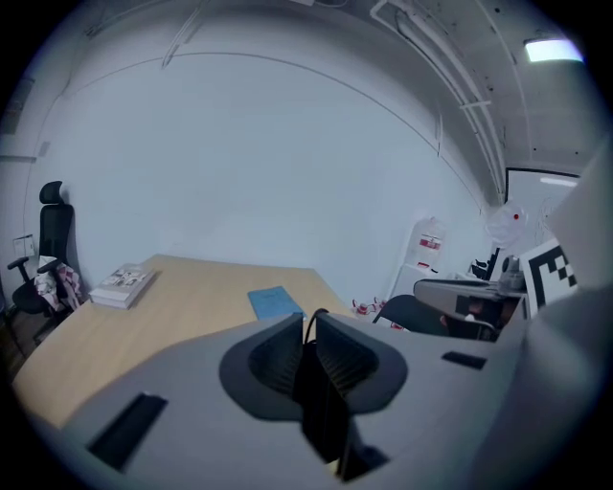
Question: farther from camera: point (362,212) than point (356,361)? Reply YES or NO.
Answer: YES.

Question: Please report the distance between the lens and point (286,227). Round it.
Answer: About 84 cm.

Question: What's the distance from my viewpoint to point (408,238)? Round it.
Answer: About 122 cm.

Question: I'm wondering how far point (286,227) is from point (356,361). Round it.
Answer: About 81 cm.

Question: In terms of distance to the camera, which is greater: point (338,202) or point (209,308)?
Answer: Point (338,202).

